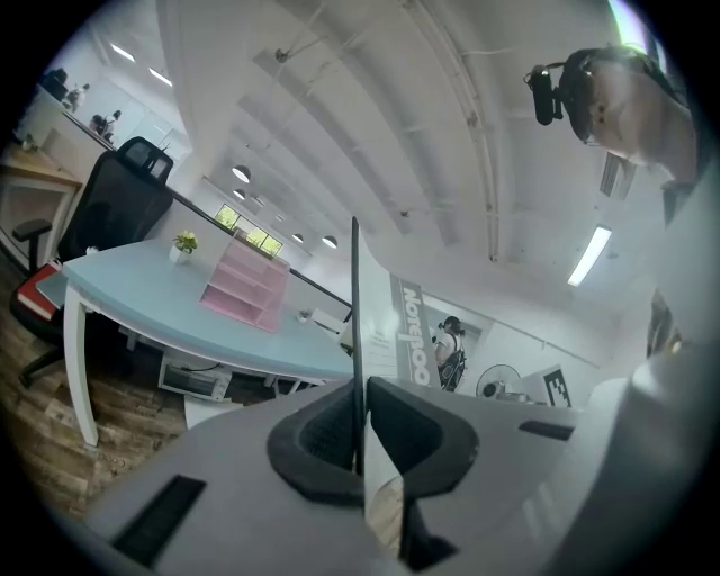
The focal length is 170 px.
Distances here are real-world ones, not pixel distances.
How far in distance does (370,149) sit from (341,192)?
161.5 cm

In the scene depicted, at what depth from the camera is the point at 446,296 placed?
3.429 metres

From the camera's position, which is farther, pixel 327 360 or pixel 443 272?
pixel 443 272

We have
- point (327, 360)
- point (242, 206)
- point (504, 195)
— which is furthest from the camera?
point (242, 206)

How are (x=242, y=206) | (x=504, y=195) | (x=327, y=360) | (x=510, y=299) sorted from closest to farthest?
(x=327, y=360), (x=504, y=195), (x=510, y=299), (x=242, y=206)

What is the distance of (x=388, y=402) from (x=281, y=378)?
160.9cm

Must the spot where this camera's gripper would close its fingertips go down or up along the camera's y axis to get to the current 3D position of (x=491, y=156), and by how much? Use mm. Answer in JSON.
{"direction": "up", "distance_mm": 1642}

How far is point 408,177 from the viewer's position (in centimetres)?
281.9

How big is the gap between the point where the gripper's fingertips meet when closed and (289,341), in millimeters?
651

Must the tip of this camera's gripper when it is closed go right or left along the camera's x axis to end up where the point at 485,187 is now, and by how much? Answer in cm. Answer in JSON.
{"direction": "right", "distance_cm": 174.4}

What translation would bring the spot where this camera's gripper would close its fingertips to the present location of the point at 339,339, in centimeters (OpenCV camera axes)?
(-24.0, 43.5, 153.0)

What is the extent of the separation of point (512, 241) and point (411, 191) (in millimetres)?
2177

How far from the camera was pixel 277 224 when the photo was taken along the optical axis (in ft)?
18.708

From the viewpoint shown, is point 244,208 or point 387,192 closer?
point 387,192

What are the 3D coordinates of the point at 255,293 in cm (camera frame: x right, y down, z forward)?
(-42.0, 1.2, 60.6)

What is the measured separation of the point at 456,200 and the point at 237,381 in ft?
12.721

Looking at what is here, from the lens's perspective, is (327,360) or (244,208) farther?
(244,208)

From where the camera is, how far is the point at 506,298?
271.5 cm

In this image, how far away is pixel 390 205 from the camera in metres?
3.818

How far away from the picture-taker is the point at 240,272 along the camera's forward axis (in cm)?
52.6

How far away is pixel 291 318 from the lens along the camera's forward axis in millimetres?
999

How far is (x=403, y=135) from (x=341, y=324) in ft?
9.315

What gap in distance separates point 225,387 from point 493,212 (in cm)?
364.8

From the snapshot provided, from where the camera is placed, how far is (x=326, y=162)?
3342 millimetres

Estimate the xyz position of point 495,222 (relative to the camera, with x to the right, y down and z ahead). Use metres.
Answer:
(2.178, -1.116, 2.259)

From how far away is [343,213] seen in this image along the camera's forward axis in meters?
4.811

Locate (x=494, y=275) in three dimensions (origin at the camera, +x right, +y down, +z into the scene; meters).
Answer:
(2.730, -0.312, 3.001)
